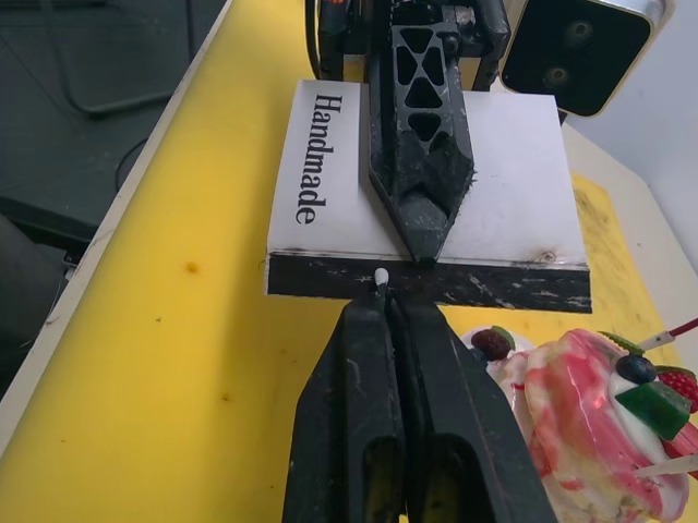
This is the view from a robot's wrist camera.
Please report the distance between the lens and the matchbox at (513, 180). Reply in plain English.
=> The matchbox at (513, 180) sits 11.9 cm from the camera.
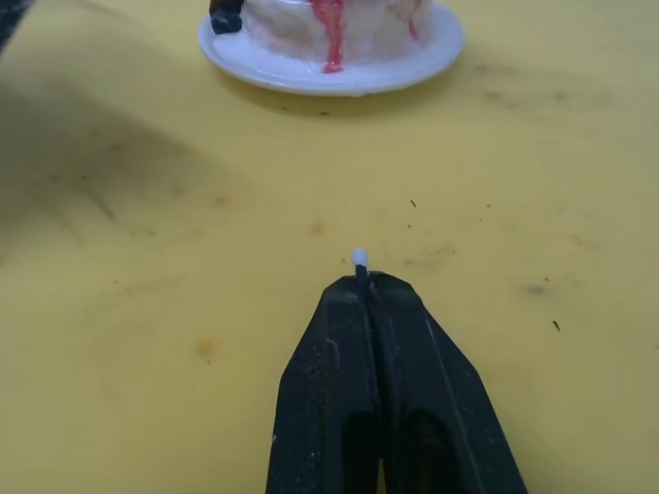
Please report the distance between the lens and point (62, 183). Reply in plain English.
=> Point (62, 183) sits 13.2 cm from the camera.
